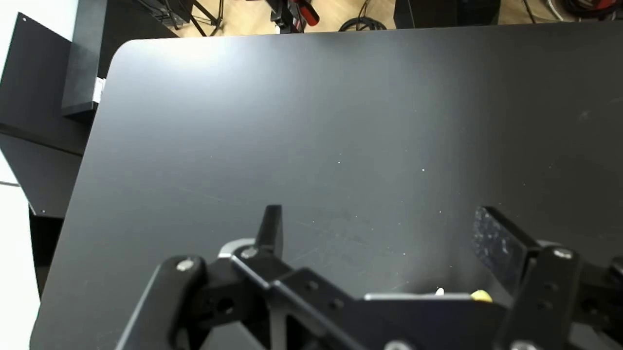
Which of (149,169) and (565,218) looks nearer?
(565,218)

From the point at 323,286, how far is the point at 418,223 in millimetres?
402

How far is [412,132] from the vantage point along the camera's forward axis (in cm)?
49.5

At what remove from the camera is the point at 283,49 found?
2.004 ft

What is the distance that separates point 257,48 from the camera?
2.076 feet

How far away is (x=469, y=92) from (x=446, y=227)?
0.183 m

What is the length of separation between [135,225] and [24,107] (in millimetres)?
941

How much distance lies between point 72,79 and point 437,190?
1.465 meters

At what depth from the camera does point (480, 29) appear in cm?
48.8

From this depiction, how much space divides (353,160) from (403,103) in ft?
0.353

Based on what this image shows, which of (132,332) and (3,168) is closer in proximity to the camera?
(132,332)

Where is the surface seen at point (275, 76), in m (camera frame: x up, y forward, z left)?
(0.171, 0.604, 0.064)

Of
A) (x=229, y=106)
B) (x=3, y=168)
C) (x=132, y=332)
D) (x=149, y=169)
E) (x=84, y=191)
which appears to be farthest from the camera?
(x=3, y=168)

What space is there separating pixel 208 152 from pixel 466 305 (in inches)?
23.00

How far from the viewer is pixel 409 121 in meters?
0.500

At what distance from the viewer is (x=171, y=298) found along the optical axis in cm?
9.3

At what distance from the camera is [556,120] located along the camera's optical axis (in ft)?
1.416

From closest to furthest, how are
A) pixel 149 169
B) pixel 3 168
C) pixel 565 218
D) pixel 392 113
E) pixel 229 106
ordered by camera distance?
pixel 565 218
pixel 392 113
pixel 229 106
pixel 149 169
pixel 3 168

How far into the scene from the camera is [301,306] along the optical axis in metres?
0.085

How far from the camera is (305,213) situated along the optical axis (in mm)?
533

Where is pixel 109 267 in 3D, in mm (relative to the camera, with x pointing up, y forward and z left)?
(-169, 664, 378)

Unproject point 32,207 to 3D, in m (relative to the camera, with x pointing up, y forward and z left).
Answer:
(-0.088, 1.026, 0.806)

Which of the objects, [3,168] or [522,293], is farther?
[3,168]
